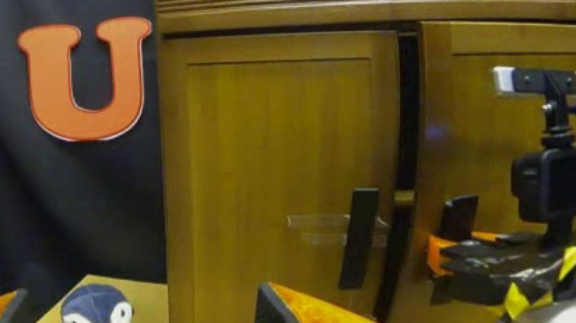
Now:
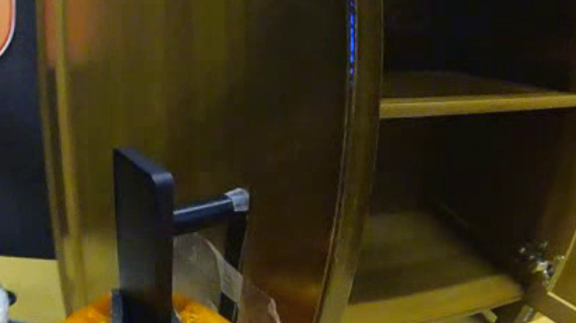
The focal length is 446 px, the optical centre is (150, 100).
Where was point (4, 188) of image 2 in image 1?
[130, 227]
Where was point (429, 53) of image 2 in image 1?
hidden
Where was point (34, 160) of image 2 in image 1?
[158, 206]
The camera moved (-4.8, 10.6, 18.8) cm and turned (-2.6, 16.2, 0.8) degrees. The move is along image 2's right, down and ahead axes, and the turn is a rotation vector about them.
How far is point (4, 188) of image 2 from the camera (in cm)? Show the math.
Same point in image 1: (130, 227)
Lens distortion: too large to triangulate
Estimated depth ≈ 74.4 cm
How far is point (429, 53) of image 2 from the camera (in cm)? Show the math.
Same point in image 1: hidden, so can't triangulate
Estimated depth ≈ 62.7 cm
